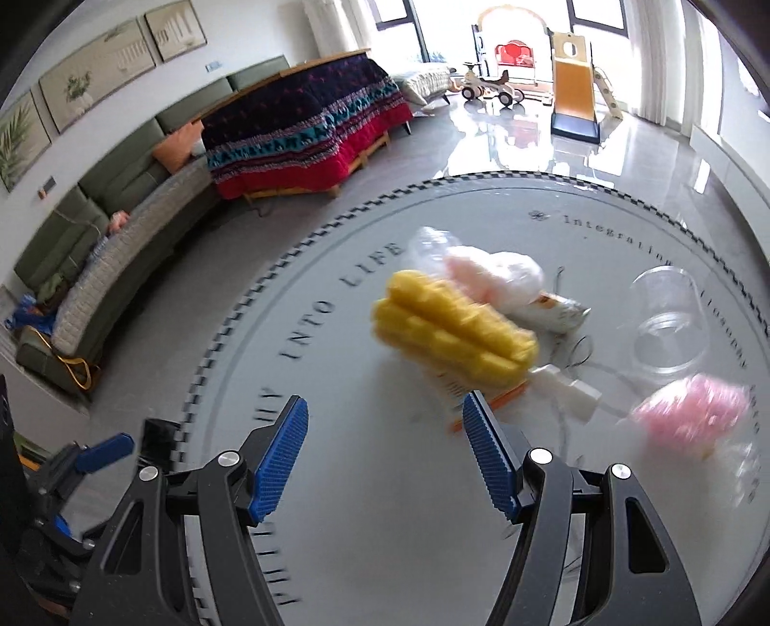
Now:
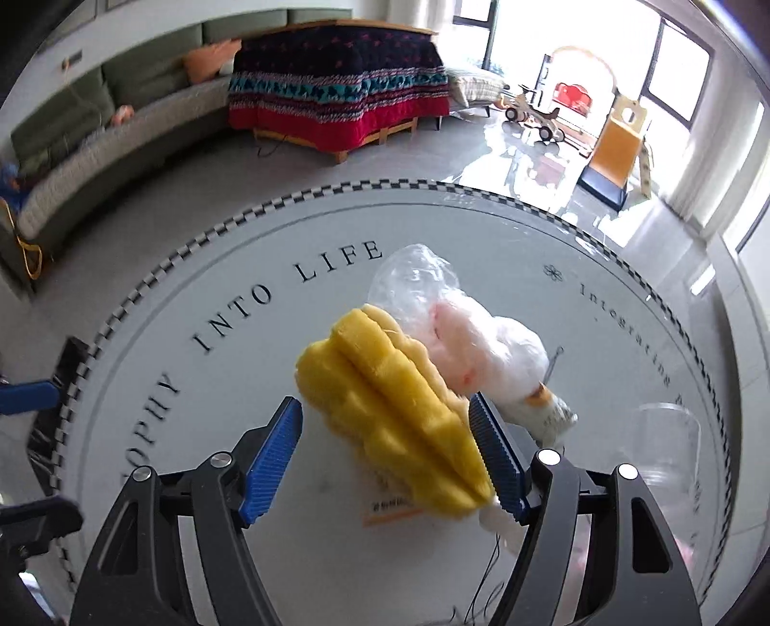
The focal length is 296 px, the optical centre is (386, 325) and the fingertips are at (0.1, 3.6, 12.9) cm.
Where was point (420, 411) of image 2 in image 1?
[454, 315]
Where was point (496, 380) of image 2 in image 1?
[504, 292]
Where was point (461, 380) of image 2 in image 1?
[480, 299]
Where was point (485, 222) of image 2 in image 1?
[472, 198]
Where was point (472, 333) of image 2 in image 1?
[475, 267]
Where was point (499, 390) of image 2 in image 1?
[510, 299]
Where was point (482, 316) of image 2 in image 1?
[480, 255]
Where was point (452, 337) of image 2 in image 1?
[464, 274]
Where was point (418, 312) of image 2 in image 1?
[437, 269]
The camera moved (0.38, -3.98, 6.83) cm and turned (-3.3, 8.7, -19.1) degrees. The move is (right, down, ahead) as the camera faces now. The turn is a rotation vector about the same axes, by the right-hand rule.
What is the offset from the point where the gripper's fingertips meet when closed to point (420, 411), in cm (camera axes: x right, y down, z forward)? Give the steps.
Match in image 1: (454, 315)
Lens distortion: small
Without the rotation = (454, 315) rotated by (3.3, -8.7, 19.1) degrees = (411, 314)
Shift in y = 314 - 411 = -97 px
Pixels from centre = 314 - 325 = -11 px
Depth = (focal length * move down - pixels from centre * move ahead) / shift = (296 * (-3.98) - (-11) * 6.83) / (-97) = (-1178.08 - (-75.13)) / (-97) = -1102.95 / (-97) = 11.4 cm
Right of the camera = (x - centre x) * depth / focal length = (420 - 386) * 11.4 / 296 = 1.3 cm
Down from the camera = (y - centre y) * depth / focal length = (411 - 325) * 11.4 / 296 = 3.3 cm
From the fingertips = (right, down, depth) - fingertips = (1.3, 3.3, 11.4) - (0.1, 3.6, 12.9) = (1.2, -0.3, -1.5) cm
Between the fingers? yes
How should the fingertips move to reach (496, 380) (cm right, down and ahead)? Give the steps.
Match in image 1: (504, 292)
Lens distortion: small
Without the rotation = (504, 292) rotated by (3.3, -8.7, 19.1) degrees = (462, 308)
Shift in y = 308 - 380 = -72 px
Pixels from centre = 308 - 325 = -17 px
Depth = (focal length * move down - pixels from centre * move ahead) / shift = (296 * (-3.98) - (-17) * 6.83) / (-72) = (-1178.08 - (-116.11)) / (-72) = -1061.97 / (-72) = 14.7 cm
Right of the camera: about 5.8 cm
Down from the camera: about 2.9 cm
From the fingertips = (right, down, depth) - fingertips = (5.8, 2.9, 14.7) - (0.1, 3.6, 12.9) = (5.7, -0.7, 1.8) cm
Between the fingers? no
